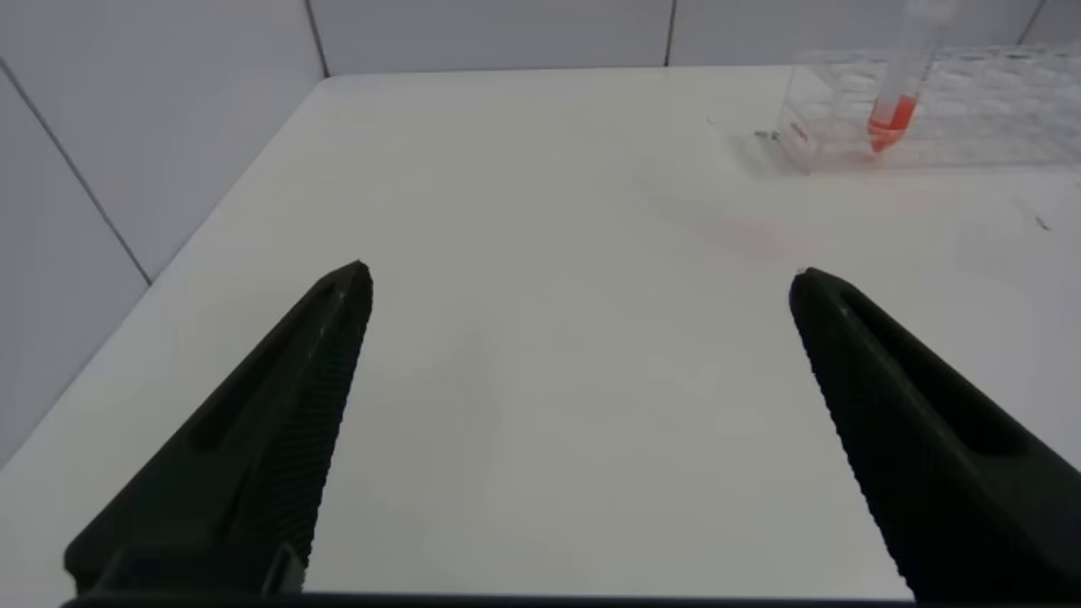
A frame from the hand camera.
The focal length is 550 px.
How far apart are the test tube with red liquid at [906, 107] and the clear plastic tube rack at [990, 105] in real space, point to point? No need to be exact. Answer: That's roughly 114 millimeters.
